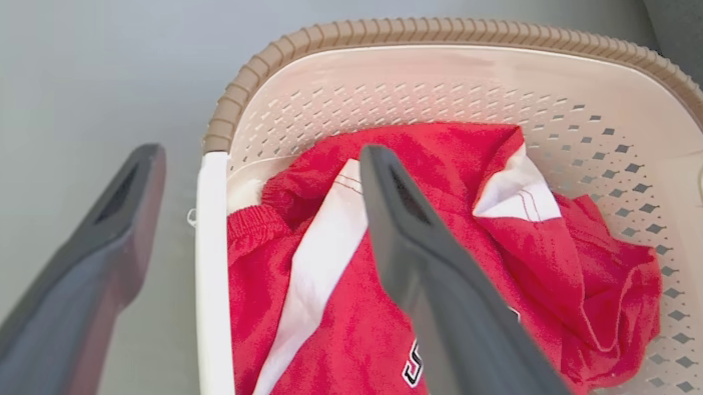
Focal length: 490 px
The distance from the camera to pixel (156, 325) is 27.2 centimeters.
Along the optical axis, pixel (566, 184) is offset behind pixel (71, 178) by 5.0 centimeters.
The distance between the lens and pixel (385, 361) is 22.9 centimeters.
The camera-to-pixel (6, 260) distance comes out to 24.3 centimeters.
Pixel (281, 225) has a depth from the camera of 24.7 centimeters.
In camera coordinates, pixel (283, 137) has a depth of 24.4 centimeters.
